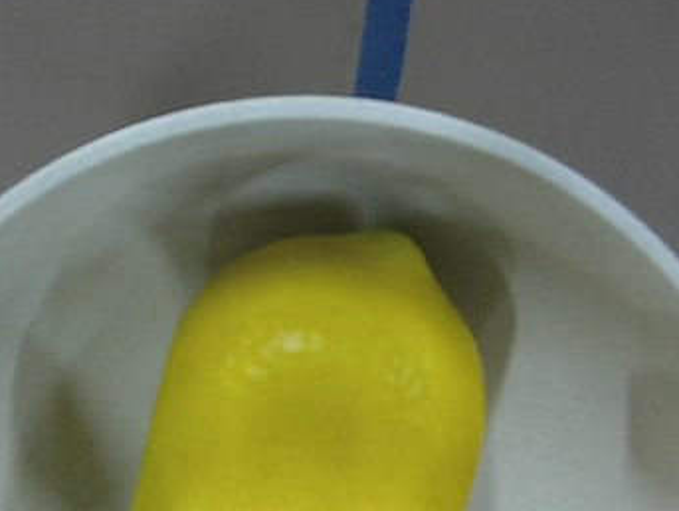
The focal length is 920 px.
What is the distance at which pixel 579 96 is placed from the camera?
0.682 feet

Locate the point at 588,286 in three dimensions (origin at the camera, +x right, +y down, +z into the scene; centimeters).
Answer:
(4.4, 0.5, 16.7)

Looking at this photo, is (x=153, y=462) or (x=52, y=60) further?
(x=52, y=60)

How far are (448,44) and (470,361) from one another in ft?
0.245

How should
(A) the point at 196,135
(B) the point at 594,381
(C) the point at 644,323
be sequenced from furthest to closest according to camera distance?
(B) the point at 594,381 > (C) the point at 644,323 > (A) the point at 196,135

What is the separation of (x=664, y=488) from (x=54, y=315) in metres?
0.119

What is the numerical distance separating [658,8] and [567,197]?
9.1 centimetres

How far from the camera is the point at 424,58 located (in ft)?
0.668

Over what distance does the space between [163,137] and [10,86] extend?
3.14 inches

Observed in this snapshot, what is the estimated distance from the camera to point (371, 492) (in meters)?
0.153

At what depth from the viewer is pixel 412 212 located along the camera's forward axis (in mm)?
186

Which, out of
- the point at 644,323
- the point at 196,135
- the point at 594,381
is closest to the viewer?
the point at 196,135

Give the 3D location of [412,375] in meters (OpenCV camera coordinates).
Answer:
(0.012, 0.020, 0.154)

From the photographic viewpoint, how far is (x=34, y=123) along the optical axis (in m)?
0.197

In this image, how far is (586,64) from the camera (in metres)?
0.207

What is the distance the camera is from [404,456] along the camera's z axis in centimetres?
15.3

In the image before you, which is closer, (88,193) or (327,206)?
(88,193)

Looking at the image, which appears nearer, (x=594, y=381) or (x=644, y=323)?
(x=644, y=323)

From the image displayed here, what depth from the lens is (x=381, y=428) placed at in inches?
6.00

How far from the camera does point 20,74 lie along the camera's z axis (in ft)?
0.641

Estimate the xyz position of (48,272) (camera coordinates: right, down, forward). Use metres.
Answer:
(-0.054, 0.003, 0.167)

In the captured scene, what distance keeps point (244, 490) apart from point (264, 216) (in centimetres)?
5.9

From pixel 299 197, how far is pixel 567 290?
0.177 ft
